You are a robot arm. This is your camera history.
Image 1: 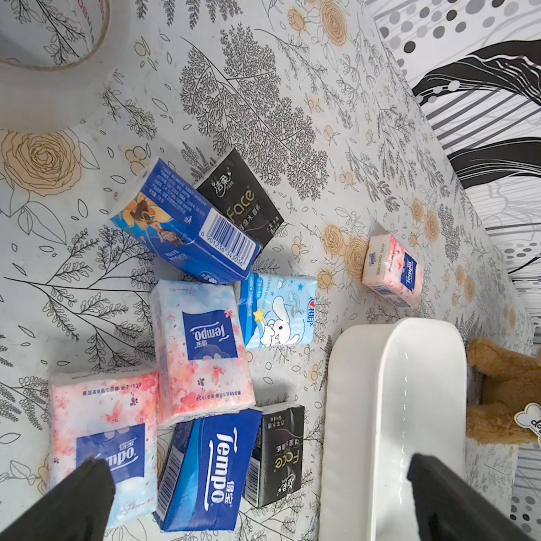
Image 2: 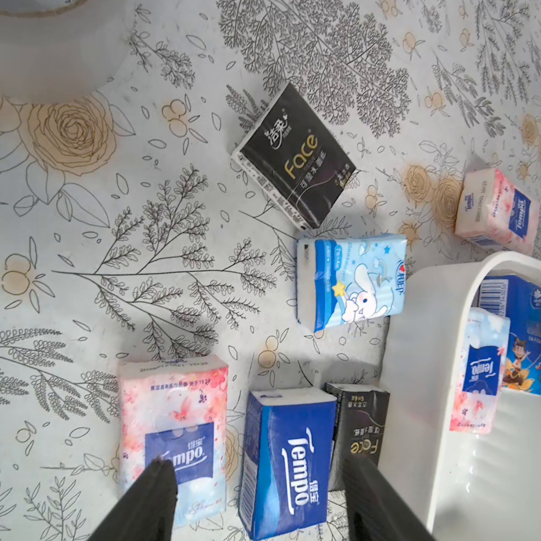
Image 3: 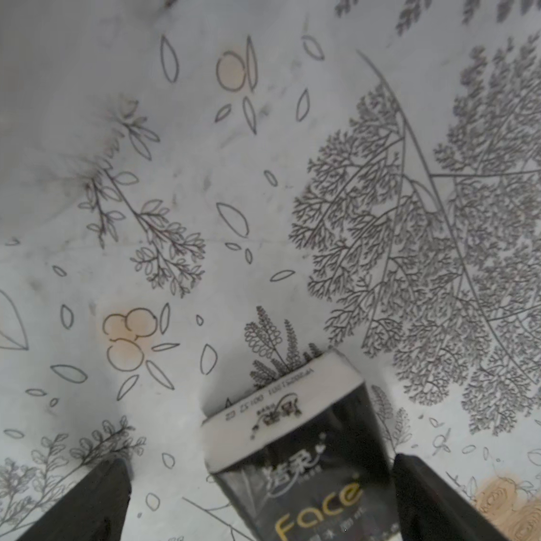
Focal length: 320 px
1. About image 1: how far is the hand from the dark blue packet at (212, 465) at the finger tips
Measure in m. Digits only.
0.121
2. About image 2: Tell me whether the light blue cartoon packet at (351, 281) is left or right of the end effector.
right
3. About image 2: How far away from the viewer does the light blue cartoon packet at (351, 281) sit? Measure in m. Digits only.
0.196
